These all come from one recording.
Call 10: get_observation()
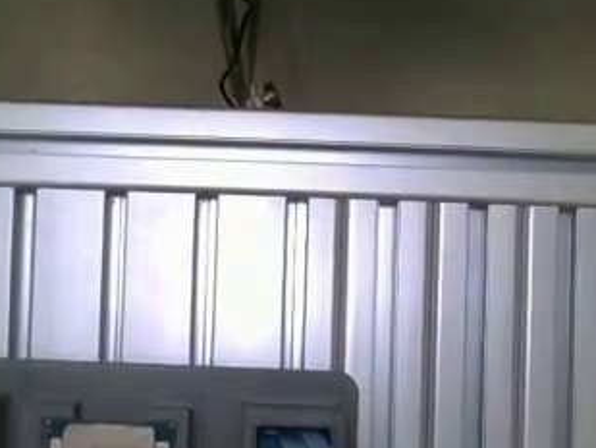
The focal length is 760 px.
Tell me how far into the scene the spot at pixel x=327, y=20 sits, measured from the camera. About 48.7 inches.
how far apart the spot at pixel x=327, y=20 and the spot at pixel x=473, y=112 About 10.7 inches.
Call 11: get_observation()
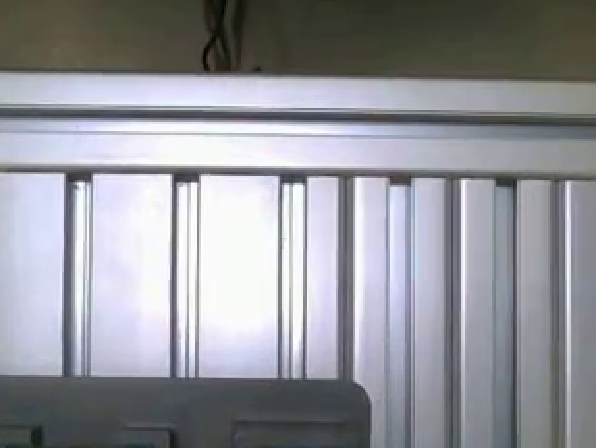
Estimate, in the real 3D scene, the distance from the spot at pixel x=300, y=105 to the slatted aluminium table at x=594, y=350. About 5.7 inches.
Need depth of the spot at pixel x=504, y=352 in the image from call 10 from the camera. About 13.0 inches.
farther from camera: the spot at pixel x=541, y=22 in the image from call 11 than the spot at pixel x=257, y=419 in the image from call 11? Yes.
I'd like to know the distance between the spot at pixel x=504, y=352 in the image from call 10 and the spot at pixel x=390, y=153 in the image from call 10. About 4.0 inches.
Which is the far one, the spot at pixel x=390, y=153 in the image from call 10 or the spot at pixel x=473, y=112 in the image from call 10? The spot at pixel x=473, y=112 in the image from call 10.
